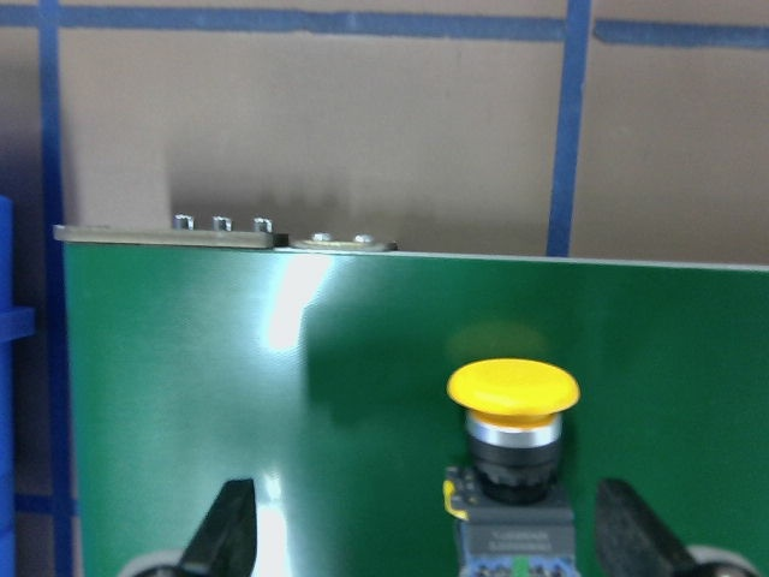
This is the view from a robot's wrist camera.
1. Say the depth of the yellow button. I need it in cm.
Approximately 17.9 centimetres.
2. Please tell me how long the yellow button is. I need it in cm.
Approximately 4.3 centimetres.
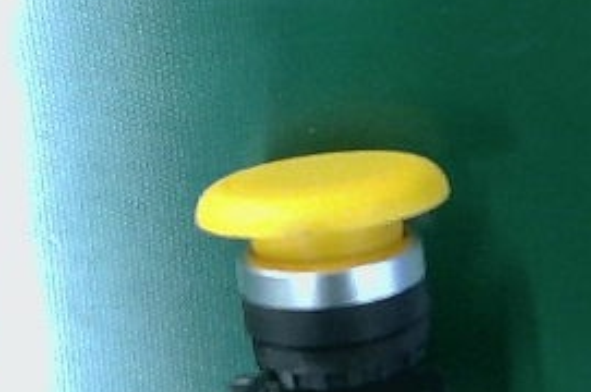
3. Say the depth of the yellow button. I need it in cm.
Approximately 15.3 centimetres.
